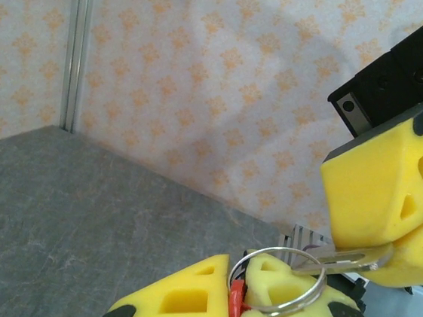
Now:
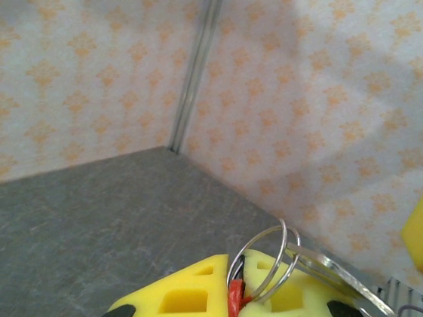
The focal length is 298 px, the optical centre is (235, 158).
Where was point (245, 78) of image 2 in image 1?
[137, 43]
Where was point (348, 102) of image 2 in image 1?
[244, 65]
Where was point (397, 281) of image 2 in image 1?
[300, 227]
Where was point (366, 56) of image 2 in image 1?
[257, 17]
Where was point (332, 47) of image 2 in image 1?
[223, 9]
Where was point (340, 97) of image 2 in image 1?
[236, 60]
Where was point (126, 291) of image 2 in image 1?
[16, 292]
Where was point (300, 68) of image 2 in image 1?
[194, 31]
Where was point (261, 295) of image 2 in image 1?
on the gripper
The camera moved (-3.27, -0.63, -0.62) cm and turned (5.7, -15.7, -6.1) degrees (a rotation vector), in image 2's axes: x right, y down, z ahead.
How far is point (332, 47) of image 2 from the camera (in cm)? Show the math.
Same point in image 1: (223, 9)
Lens distortion: small
Corrected for the turn = (223, 9) rotated by (-5.7, 15.7, 6.1) degrees = (319, 44)
Shift in x = 319 - 332 = -13 px
Pixels from centre = 319 - 235 = 84 px
Depth = (focal length * move right - pixels from centre * move ahead) / shift = (298 * (-3.27) - 84 * (-0.62)) / (-13) = (-974.46 - (-52.08)) / (-13) = -922.38 / (-13) = 71.0 cm
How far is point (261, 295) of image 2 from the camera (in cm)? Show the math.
Same point in image 1: it moves with the camera, so can't triangulate
Depth: about 6.8 cm
